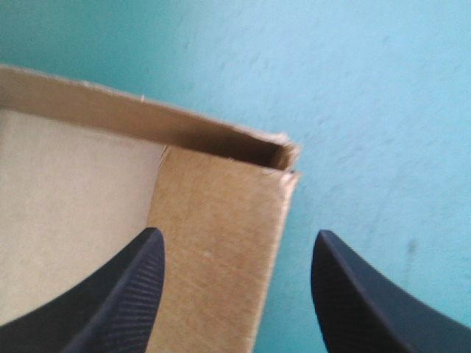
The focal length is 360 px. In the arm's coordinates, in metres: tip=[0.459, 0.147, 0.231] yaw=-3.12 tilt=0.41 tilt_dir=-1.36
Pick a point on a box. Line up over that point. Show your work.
Box: at (101, 163)
Spot straight below the gripper: (244, 233)
Gap right in the picture ≈ -0.110 m
Gap up in the picture ≈ 0.033 m
Picture right, in the arm's axes = (cos(yaw), sin(yaw)) = (cos(-3.12), sin(-3.12)) = (-1.000, -0.022)
Picture up, in the arm's axes = (-sin(yaw), cos(yaw)) = (0.022, -1.000)
Move = gap right · picture right + gap up · picture up = -0.110 · (-1.000, -0.022) + 0.033 · (0.022, -1.000) = (0.111, -0.031) m
Goal = tip + move = (0.459, 0.147) + (0.111, -0.031) = (0.570, 0.116) m
Length of the move = √(0.111² + (-0.031)²) = 0.115 m
Lined up to begin with (within 0.02 m)? 0.115 ≥ 0.02, so no
